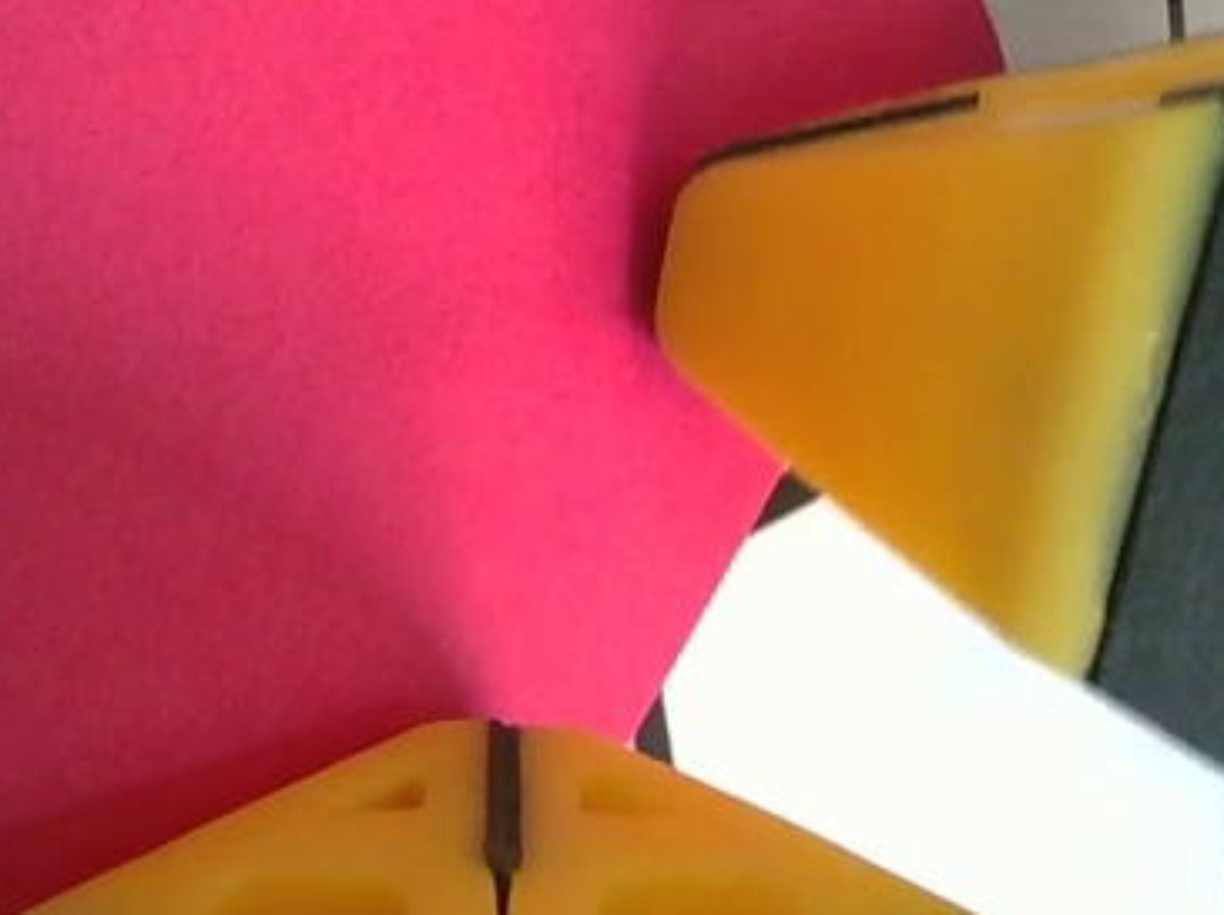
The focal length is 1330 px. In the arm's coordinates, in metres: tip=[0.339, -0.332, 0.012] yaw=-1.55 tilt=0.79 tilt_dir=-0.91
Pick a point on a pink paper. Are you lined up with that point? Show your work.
Pink paper: pixel (88, 172)
Where the gripper would land if lowered vertically: (471, 780)
Offset right in the image: about -0.028 m
Offset up in the image: about 0.043 m
Image right, in the arm's axes = (cos(yaw), sin(yaw)) = (cos(-1.55), sin(-1.55)) = (0.021, -1.000)
Image up, in the arm's axes = (-sin(yaw), cos(yaw)) = (1.000, 0.021)
Move = offset right * image right + offset up * image up = -0.028 * (0.021, -1.000) + 0.043 * (1.000, 0.021) = (0.042, 0.029) m
Target = tip + move = (0.339, -0.332) + (0.042, 0.029) = (0.381, -0.303) m
Length of the move = sqrt(0.042^2 + 0.029^2) = 0.051 m
Lined up (within 0.02 m)? 0.051 >= 0.02, so no
